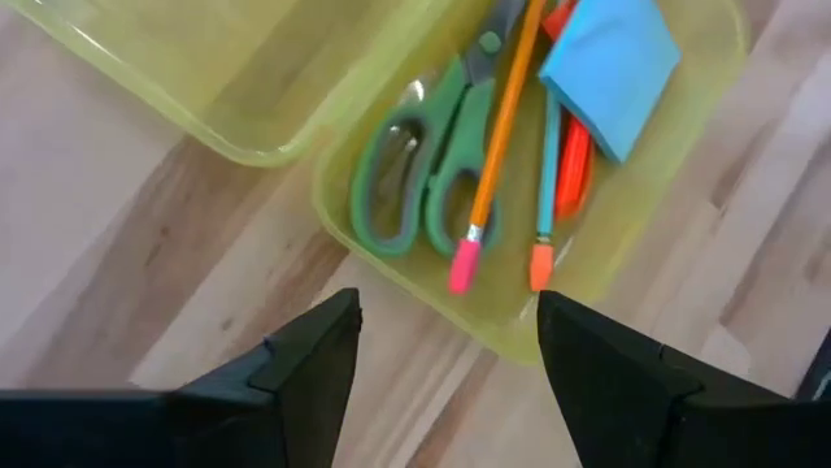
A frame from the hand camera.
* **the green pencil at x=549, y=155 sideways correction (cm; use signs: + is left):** -5.9
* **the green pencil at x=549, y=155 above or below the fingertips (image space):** above
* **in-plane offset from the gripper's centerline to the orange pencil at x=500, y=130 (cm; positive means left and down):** [-3.0, -3.4]
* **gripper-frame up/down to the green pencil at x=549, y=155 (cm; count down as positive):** -2.1
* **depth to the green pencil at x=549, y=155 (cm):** 22.1
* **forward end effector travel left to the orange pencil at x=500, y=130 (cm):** 11.7
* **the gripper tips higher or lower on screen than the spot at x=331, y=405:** higher
